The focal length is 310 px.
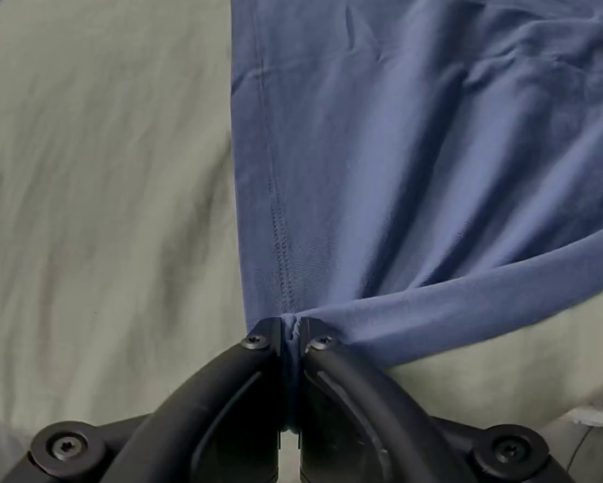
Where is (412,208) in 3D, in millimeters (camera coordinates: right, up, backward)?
(50, 14, -133)

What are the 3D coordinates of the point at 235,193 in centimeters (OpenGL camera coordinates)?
(-3.0, 2.2, -13.9)

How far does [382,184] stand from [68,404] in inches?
7.11

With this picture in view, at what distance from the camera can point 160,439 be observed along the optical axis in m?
0.052

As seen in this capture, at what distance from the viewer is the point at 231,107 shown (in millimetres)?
155

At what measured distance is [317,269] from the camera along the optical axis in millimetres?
127

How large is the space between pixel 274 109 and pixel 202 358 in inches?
4.97

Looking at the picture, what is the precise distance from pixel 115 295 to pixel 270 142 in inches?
4.13

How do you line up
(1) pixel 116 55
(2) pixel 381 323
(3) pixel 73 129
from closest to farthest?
(2) pixel 381 323 < (3) pixel 73 129 < (1) pixel 116 55

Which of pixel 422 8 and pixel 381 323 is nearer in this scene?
pixel 381 323

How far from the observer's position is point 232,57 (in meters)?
0.170

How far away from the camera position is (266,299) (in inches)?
4.88

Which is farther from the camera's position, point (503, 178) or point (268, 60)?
point (268, 60)

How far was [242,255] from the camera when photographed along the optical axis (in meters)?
0.130

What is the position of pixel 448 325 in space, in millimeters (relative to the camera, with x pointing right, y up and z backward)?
(61, -37, -121)

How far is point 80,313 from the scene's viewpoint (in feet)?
0.400

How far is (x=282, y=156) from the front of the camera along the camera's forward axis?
14.5 cm

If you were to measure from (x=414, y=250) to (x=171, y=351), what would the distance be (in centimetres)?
11.0

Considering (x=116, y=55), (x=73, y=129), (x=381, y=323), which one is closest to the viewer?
(x=381, y=323)

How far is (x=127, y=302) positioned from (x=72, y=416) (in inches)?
2.61

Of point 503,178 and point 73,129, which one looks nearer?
point 503,178

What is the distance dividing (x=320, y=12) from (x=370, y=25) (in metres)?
0.039

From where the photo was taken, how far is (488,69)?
0.157 metres
